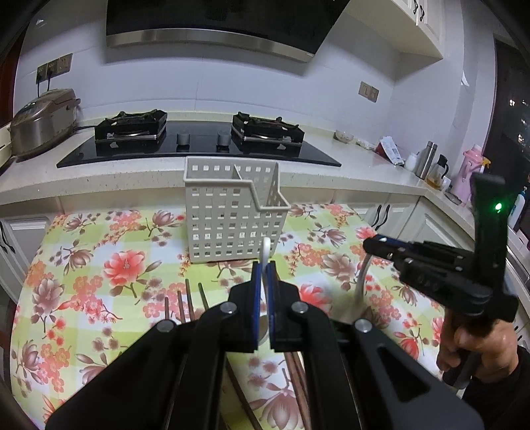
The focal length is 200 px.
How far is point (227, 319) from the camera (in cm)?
7.6
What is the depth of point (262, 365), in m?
0.20
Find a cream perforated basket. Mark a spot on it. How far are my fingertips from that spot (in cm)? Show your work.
Where the fingertips would meet: pixel (263, 271), depth ≈ 13.1 cm
Cream perforated basket: pixel (236, 205), depth ≈ 26.5 cm
Ahead = object depth - fingertip depth = 26.5 - 13.1 = 13.4 cm
Right of the fingertips ≈ -3.6 cm
Down from the fingertips ≈ -5.2 cm
Distance = √(ahead² + right² + down²) = √(13.4² + (-3.6)² + (-5.2)²) = 14.8 cm
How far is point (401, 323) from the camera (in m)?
0.26
